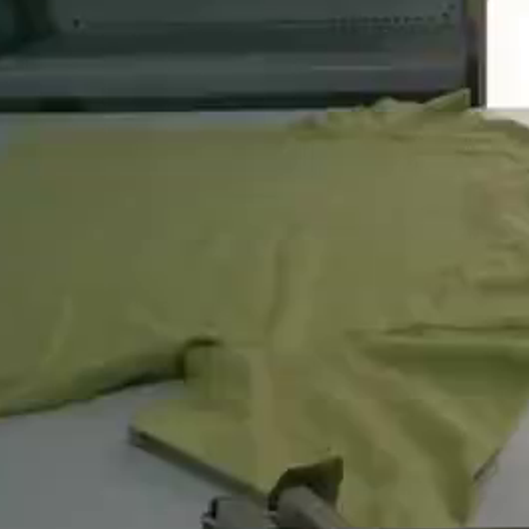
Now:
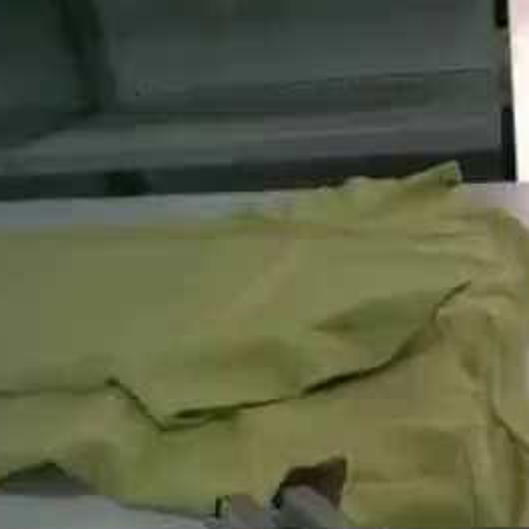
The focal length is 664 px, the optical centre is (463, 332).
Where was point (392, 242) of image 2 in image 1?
[437, 147]
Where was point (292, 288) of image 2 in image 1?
[377, 175]
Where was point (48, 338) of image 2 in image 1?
[198, 207]
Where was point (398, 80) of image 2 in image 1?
[349, 24]
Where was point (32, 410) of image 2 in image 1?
[226, 248]
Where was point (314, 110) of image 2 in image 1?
[277, 48]
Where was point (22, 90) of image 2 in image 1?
out of view
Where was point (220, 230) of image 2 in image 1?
[286, 138]
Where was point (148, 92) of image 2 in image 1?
[90, 23]
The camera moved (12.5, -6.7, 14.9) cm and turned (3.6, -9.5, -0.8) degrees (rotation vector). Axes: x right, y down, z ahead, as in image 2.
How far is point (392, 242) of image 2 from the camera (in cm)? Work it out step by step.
In image 1: (437, 147)
Lens distortion: small
Corrected for the turn = (437, 147) rotated by (-3.6, 9.5, 0.8) degrees = (549, 191)
Parallax in x = 549 − 392 = 157 px
Pixels from centre = 549 − 463 = 86 px
Depth = (focal length × move right − pixels from centre × move ahead) ÷ parallax = (664 × 12.5 − 86 × 14.9) ÷ 157 = (8300 − 1281.4) ÷ 157 = 7018.6 ÷ 157 = 44.7 cm
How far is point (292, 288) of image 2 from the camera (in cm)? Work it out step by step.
In image 1: (377, 175)
Lens distortion: small
Corrected for the turn = (377, 175) rotated by (-3.6, 9.5, 0.8) degrees = (490, 219)
Parallax in x = 490 − 292 = 198 px
Pixels from centre = 490 − 463 = 27 px
Depth = (focal length × move right − pixels from centre × move ahead) ÷ parallax = (664 × 12.5 − 27 × 14.9) ÷ 198 = (8300 − 402.3) ÷ 198 = 7897.7 ÷ 198 = 39.9 cm
